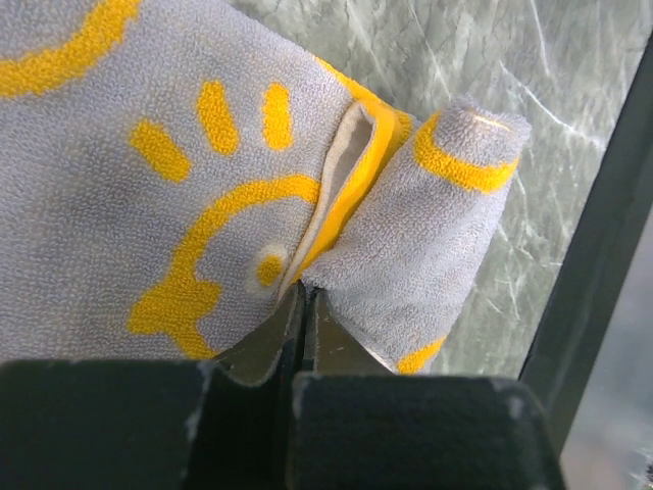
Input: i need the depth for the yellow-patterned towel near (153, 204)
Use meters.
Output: 0.11 m.
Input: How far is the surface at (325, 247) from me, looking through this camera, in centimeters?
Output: About 14 cm from the camera.
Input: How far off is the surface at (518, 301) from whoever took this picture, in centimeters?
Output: Looks like 26 cm.
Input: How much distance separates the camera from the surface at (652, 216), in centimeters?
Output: I'd say 37 cm.
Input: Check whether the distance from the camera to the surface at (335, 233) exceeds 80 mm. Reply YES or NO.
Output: YES
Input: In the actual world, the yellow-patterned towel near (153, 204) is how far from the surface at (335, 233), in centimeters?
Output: It's about 6 cm.
